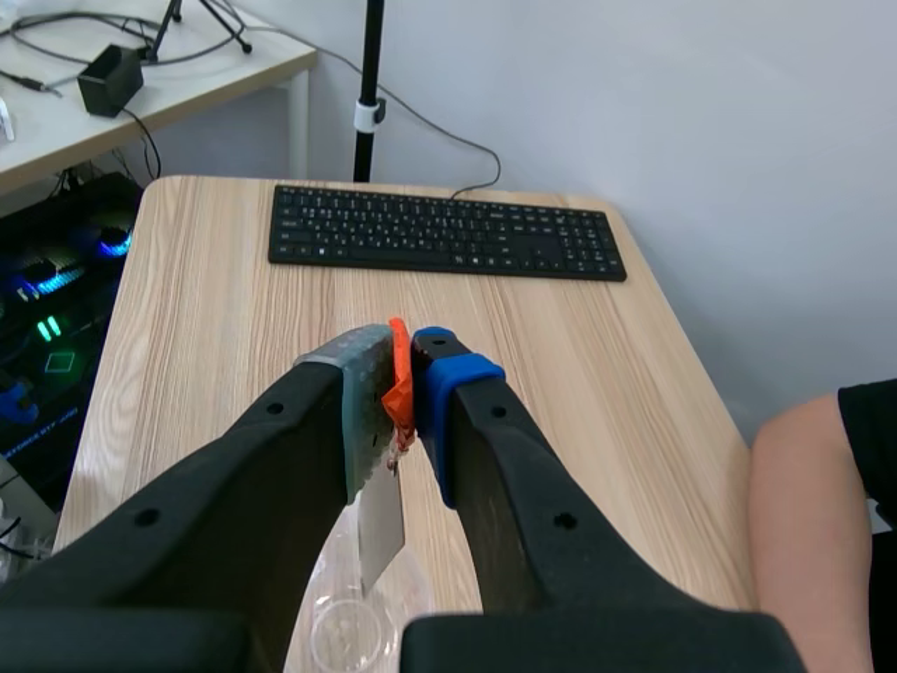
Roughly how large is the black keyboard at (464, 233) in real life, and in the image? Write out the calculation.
Actual size: about 40.7 cm
Edge pixels: (272, 223), (613, 242)
Apparent size = sqrt((613 - 272)^2 + (242 - 223)^2) = 342 px
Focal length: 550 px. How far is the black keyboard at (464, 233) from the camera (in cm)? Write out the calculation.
Distance = focal length * actual size / apparent size = 550 * 40.7 / 342 = 65.5 cm
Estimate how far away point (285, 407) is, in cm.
8.8
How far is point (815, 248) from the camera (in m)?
0.654
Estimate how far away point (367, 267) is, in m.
0.593
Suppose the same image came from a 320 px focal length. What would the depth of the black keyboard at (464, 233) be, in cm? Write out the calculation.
Distance = focal length * actual size / apparent size = 320 * 40.7 / 342 = 38.1 cm
